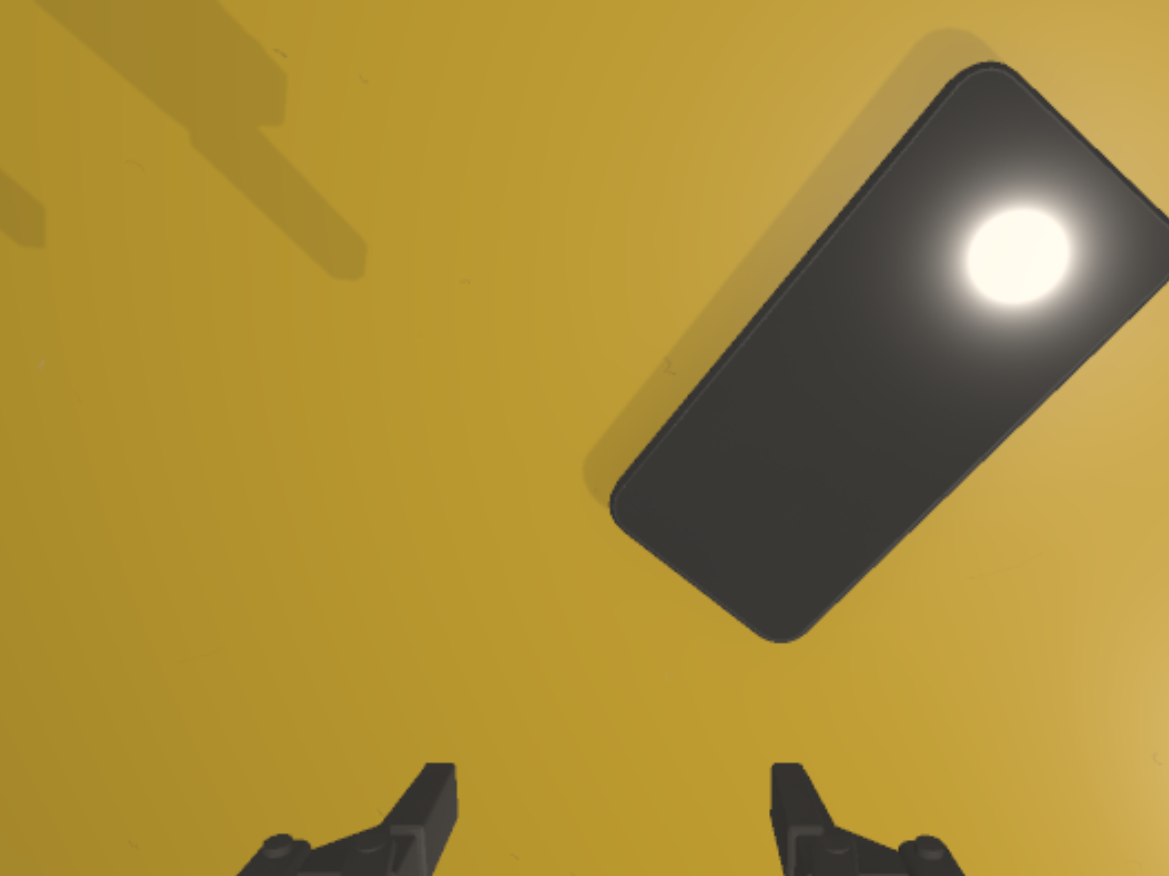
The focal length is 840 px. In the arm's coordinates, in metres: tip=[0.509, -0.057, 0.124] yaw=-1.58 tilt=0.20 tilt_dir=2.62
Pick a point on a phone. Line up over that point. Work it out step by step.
Phone: pixel (897, 353)
Where the gripper would land: (660, 589)
Gap right in the picture ≈ 0.061 m
Gap up in the picture ≈ 0.073 m
Picture right, in the arm's axes = (cos(yaw), sin(yaw)) = (cos(-1.58), sin(-1.58)) = (-0.009, -1.000)
Picture up, in the arm's axes = (-sin(yaw), cos(yaw)) = (1.000, -0.009)
Move = gap right × picture right + gap up × picture up = 0.061 × (-0.009, -1.000) + 0.073 × (1.000, -0.009) = (0.072, -0.062) m
Target = tip + move = (0.509, -0.057) + (0.072, -0.062) = (0.581, -0.119) m
Distance to move = √(0.072² + (-0.062)²) = 0.095 m
Lined up already (within 0.02 m)? 0.095 ≥ 0.02, so no
